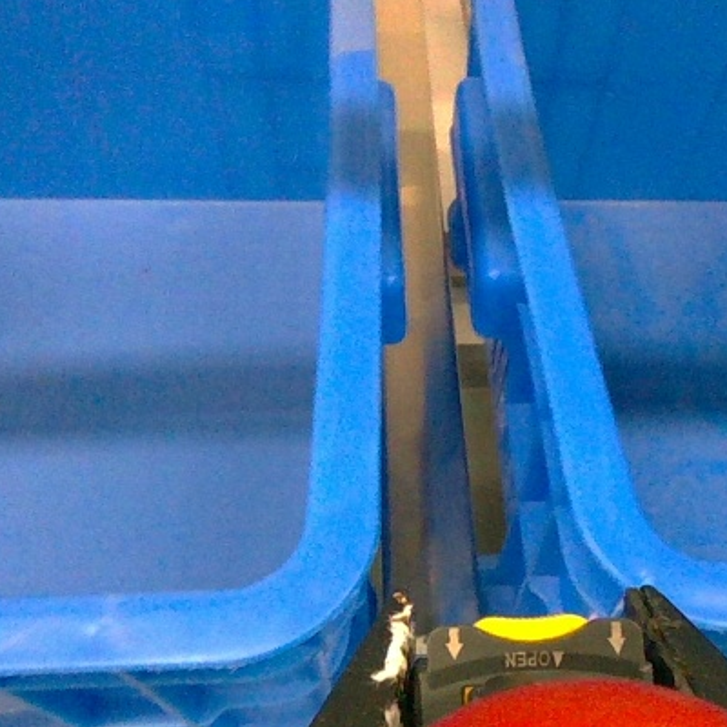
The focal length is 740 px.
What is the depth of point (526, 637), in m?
0.087
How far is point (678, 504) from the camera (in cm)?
34.9
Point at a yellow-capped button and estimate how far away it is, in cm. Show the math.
Position in the image: (549, 627)
Endpoints: (480, 629), (580, 627)
Apparent size = √((580 - 480)² + (629 - 627)²) = 100 px
True size ≈ 1.2 cm
Depth = focal length · true size / apparent size = 740 · 1.2 / 100 = 8.9 cm
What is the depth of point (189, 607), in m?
0.137
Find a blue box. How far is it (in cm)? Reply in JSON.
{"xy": [135, 269], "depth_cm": 39.6}
